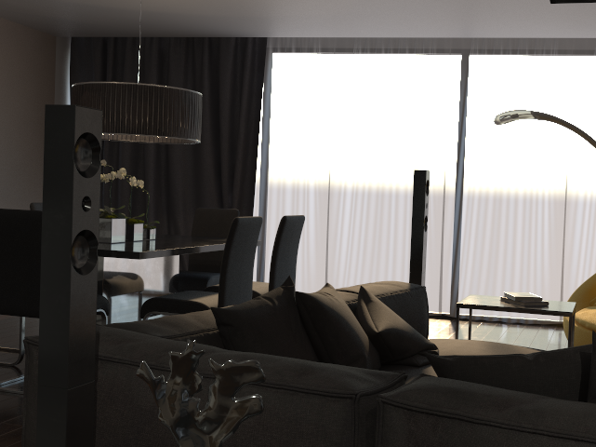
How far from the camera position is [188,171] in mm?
8018

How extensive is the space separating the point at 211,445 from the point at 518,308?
3.01 metres

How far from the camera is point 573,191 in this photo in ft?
23.6

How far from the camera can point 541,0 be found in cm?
550

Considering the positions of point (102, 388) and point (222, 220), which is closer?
point (102, 388)

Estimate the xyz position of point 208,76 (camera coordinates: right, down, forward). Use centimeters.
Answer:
(-84, -139, 786)

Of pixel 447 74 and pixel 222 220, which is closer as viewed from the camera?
pixel 222 220

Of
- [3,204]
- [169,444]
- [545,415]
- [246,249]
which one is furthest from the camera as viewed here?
[3,204]

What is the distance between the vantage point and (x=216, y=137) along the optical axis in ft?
26.1

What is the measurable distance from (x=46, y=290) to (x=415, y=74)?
243 inches

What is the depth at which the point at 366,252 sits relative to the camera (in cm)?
767

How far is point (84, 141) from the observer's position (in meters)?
1.76

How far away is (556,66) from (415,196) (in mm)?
3333

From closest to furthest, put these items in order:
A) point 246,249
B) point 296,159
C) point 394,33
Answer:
point 246,249 → point 394,33 → point 296,159

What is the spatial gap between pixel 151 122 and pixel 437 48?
3.45 meters

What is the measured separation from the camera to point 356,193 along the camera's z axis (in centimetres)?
770

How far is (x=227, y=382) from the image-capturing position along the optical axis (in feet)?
4.74

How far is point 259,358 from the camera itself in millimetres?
2060

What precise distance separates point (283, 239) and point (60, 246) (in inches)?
139

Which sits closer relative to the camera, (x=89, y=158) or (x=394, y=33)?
(x=89, y=158)

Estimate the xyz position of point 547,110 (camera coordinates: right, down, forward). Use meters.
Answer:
(2.23, -1.01, 7.17)

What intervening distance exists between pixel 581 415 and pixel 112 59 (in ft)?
23.6

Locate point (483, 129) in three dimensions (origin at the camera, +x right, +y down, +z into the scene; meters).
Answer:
(1.70, -0.86, 7.41)
